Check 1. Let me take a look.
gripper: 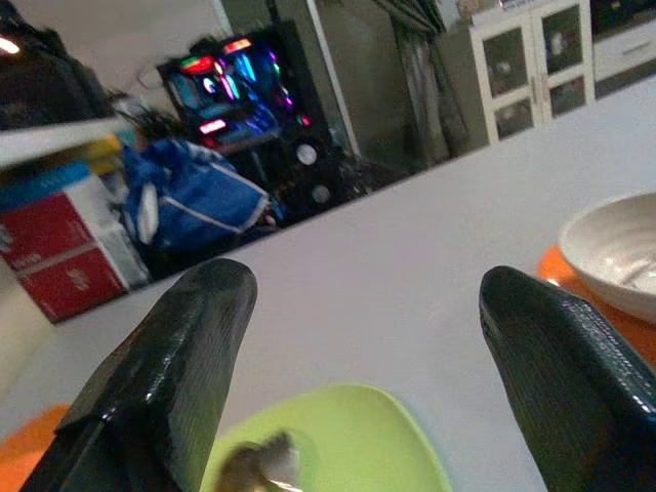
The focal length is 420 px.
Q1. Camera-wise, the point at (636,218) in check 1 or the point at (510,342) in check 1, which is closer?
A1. point at (510,342) in check 1

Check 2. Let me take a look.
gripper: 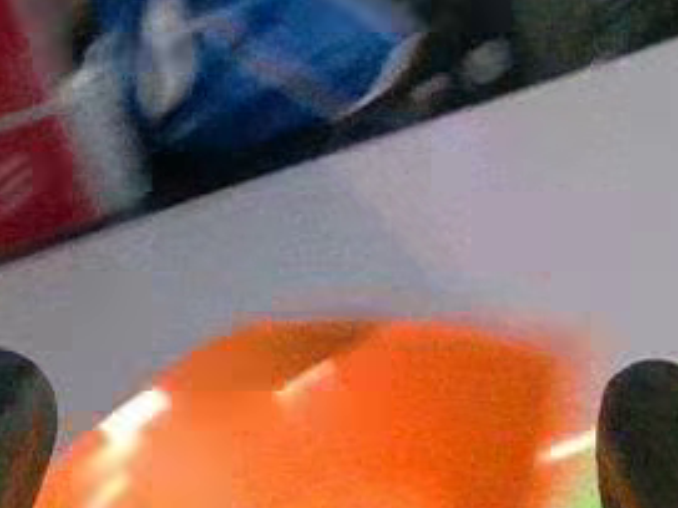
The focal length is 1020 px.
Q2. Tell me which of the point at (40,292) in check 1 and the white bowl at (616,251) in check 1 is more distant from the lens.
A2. point at (40,292) in check 1

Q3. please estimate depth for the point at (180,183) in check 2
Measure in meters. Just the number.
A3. 0.884

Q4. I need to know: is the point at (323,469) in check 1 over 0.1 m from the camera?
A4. yes

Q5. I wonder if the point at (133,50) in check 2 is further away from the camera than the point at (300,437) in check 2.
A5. yes

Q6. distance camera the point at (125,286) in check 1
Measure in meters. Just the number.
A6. 0.771

